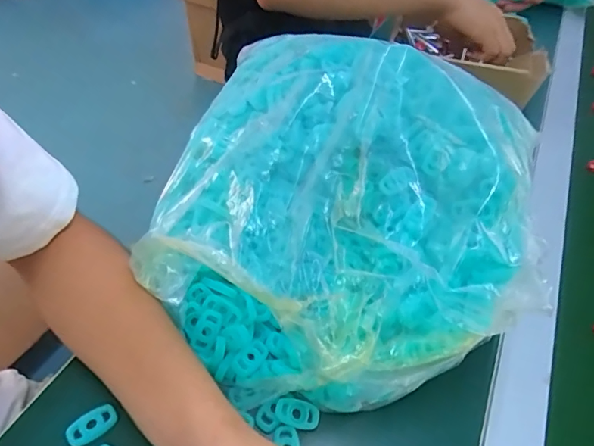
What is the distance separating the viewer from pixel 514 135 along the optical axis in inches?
20.35

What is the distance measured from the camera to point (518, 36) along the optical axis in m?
0.677

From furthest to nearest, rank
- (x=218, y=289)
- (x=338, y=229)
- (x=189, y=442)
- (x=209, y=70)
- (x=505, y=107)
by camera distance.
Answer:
(x=209, y=70)
(x=505, y=107)
(x=218, y=289)
(x=338, y=229)
(x=189, y=442)

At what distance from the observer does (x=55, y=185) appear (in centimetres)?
33.0

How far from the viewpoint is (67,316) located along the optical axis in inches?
12.39

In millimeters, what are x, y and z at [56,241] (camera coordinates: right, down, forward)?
(-184, 14, 340)

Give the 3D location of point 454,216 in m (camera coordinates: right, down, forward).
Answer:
(0.128, -0.006, 0.361)

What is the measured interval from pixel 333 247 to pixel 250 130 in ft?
0.524

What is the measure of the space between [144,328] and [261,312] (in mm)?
91

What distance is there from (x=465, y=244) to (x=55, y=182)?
0.313 meters

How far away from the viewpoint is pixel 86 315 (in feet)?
1.018

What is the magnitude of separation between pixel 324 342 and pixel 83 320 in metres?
0.169

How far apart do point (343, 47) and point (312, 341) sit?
0.958 feet

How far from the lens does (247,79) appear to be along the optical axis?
17.91 inches

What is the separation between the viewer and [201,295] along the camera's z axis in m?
0.351

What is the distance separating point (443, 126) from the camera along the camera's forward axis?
377mm

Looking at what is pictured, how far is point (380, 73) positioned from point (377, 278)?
0.195m

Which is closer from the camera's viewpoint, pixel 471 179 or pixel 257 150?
pixel 471 179

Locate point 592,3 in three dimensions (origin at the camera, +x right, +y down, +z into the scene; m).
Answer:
(0.594, -0.441, 0.885)

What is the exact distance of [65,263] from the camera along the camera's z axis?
326 millimetres

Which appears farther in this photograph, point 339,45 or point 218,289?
point 339,45

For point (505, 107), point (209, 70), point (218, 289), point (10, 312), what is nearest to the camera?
point (218, 289)
